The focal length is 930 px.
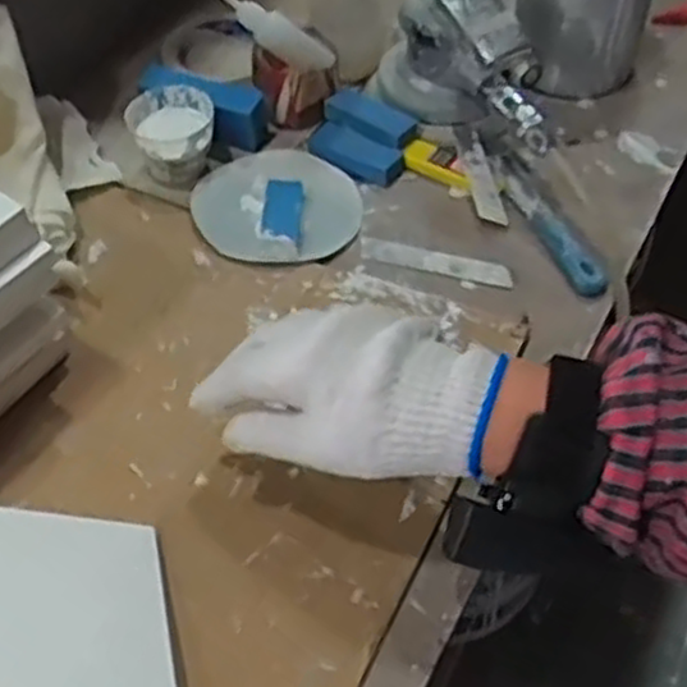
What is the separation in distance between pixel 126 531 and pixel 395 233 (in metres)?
0.288

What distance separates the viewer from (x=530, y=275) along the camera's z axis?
61.8 cm

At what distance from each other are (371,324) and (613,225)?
27.4 cm

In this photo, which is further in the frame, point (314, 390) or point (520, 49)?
point (520, 49)

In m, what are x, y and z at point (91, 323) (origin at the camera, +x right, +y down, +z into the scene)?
(-0.162, -0.013, 0.585)

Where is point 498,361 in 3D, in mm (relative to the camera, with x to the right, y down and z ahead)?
(70, 8, 430)

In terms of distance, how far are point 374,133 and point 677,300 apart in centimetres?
138.9

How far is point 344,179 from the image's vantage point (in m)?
0.683

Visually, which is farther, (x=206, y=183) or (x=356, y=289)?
(x=206, y=183)

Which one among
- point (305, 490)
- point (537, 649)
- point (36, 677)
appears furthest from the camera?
point (537, 649)

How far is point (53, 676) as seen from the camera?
38.9 centimetres

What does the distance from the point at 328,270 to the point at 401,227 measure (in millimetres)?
70

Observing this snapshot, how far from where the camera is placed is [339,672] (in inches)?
17.42

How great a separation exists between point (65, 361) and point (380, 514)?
217mm

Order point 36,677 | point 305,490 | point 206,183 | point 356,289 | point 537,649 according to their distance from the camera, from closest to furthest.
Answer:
point 36,677, point 305,490, point 356,289, point 206,183, point 537,649

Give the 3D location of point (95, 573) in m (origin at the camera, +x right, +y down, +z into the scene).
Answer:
(-0.121, 0.113, 0.443)

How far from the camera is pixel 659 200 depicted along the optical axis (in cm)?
66.3

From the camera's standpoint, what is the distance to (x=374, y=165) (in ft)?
2.228

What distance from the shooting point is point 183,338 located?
577mm

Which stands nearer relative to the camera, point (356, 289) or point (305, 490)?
point (305, 490)

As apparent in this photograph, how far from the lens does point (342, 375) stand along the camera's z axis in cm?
42.0

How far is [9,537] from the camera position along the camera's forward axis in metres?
0.435

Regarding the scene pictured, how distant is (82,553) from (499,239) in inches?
13.76
